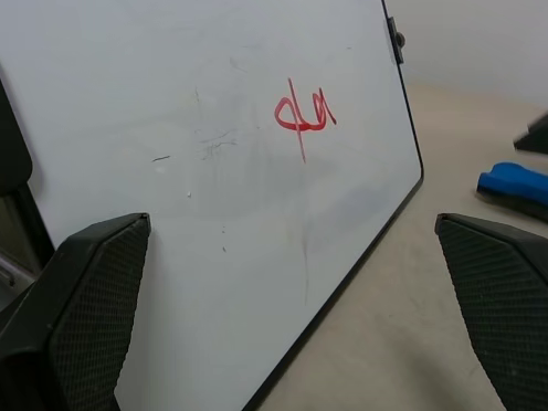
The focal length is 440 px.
In the depth comparison of the spot at (172, 122) and the drawings at (303, 112), the closer one is the spot at (172, 122).
Looking through the camera, the spot at (165, 378) is about 11 cm away.
The distance of the drawings at (303, 112) from the spot at (320, 71) is about 3 cm.
